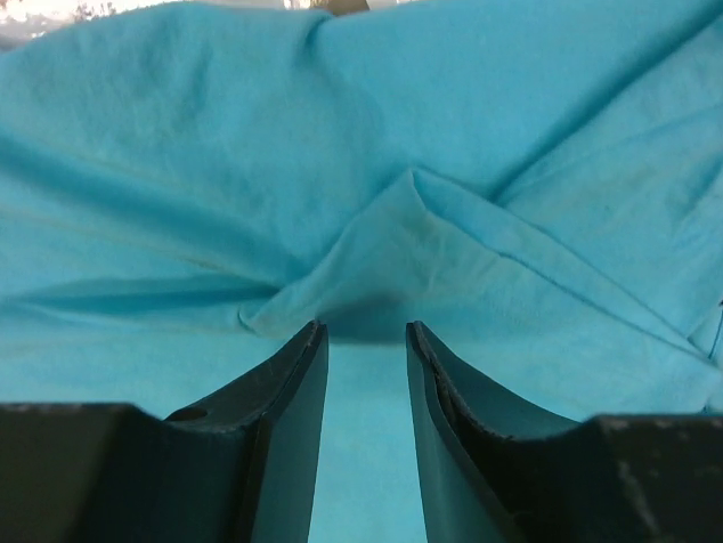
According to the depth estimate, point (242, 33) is 125 millimetres from the camera.
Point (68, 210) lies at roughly 135 millimetres from the camera.
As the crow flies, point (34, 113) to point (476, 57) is 125 millimetres.
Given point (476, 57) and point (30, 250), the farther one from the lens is point (30, 250).
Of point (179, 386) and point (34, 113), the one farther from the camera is point (179, 386).
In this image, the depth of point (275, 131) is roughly 141 millimetres.
